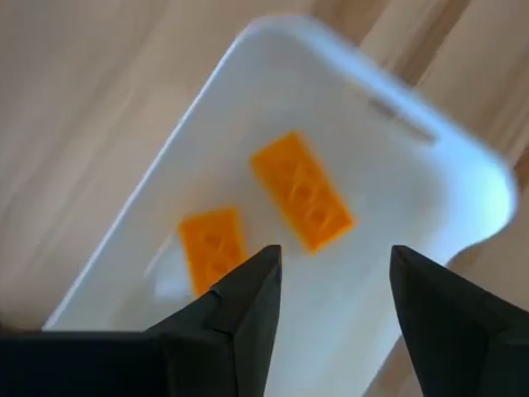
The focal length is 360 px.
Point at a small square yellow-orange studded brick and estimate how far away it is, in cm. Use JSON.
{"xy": [288, 169], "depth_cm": 20.1}
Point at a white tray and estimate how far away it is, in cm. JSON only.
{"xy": [424, 189], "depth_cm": 23.3}
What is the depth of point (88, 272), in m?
0.215
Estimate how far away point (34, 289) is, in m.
0.212
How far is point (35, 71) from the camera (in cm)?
20.6
